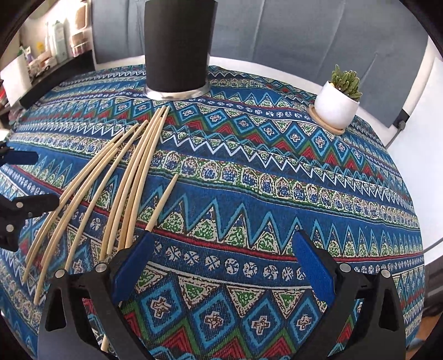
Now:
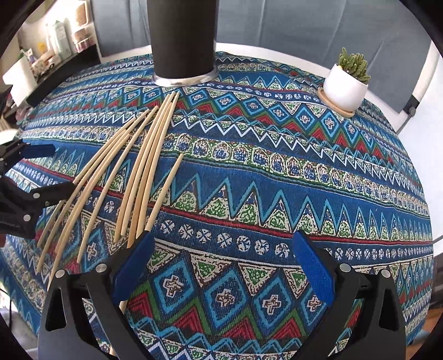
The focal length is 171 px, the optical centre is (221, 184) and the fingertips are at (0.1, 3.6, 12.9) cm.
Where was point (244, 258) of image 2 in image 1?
[233, 281]
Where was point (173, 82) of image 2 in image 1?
[164, 96]
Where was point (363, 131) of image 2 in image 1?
[353, 148]
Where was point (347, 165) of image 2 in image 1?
[337, 184]
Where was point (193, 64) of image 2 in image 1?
[185, 78]
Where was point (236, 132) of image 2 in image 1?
[226, 151]
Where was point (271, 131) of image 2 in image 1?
[261, 151]
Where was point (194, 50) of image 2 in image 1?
[187, 63]
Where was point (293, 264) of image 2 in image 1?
[282, 285]
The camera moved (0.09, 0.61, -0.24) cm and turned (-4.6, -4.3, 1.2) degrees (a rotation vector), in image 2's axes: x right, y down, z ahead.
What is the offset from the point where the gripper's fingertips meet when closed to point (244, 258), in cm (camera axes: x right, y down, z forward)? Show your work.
Match in image 1: (233, 281)
Lens distortion: too large to triangulate
Depth ≈ 11.1 cm
Right of the camera ≈ 1.7 cm
Down from the camera ≈ 5.2 cm
From the fingertips = (right, down, depth) - fingertips = (1.7, 5.2, 11.1) - (0.1, 3.6, 12.9) = (1.6, 1.6, -1.8) cm
Would closing now pinch that exact spot? maybe
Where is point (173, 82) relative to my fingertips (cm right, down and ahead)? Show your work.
Match in image 1: (164, 96)
Lens distortion: too large to triangulate
Depth ≈ 21.0 cm
Right of the camera ≈ -6.9 cm
Down from the camera ≈ -14.8 cm
From the fingertips = (right, down, depth) - fingertips = (-6.9, -14.8, 21.0) - (0.1, 3.6, 12.9) = (-7.0, -18.4, 8.1) cm
Would closing now pinch that exact spot? no
